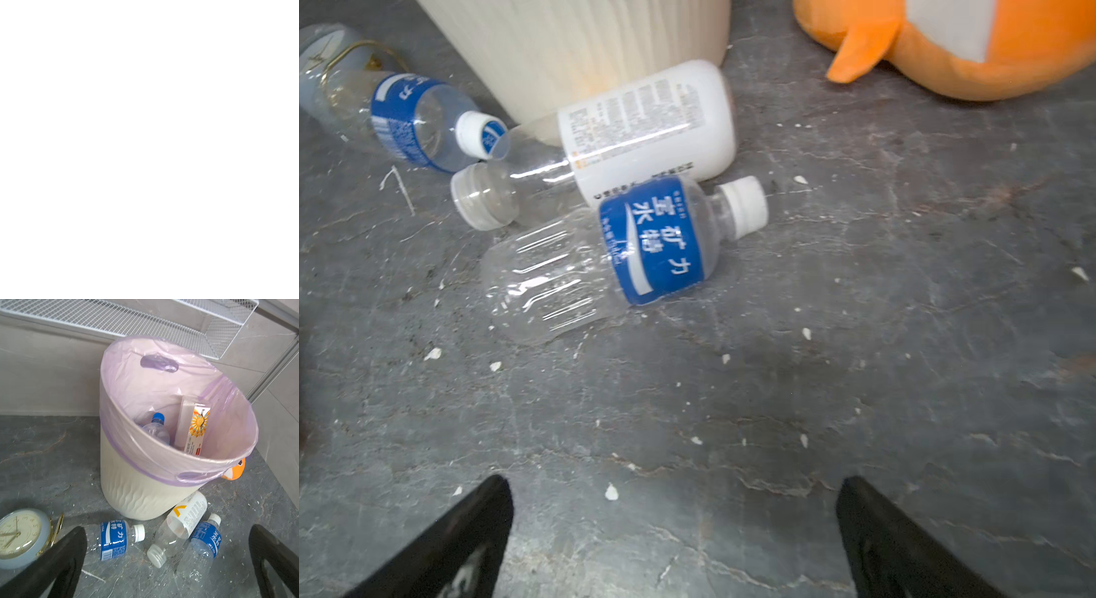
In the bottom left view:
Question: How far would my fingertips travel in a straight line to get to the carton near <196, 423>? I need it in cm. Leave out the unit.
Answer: 28

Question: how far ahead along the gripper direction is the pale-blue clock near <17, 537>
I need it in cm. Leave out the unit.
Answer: 13

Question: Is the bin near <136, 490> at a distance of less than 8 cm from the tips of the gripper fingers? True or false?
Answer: false

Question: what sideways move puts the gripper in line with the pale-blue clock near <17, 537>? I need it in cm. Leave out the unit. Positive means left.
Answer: +25

